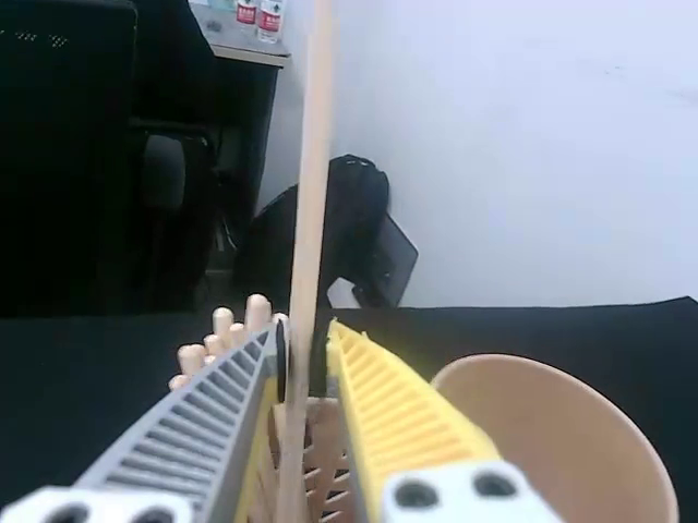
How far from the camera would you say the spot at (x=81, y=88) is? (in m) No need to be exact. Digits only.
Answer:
0.61
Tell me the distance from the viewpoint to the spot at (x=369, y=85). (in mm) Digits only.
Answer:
979
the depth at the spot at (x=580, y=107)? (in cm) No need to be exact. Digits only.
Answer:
57
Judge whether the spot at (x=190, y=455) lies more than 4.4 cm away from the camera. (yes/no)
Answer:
yes
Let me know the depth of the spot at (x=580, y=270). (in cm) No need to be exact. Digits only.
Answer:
57
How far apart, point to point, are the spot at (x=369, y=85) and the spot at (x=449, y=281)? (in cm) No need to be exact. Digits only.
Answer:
44
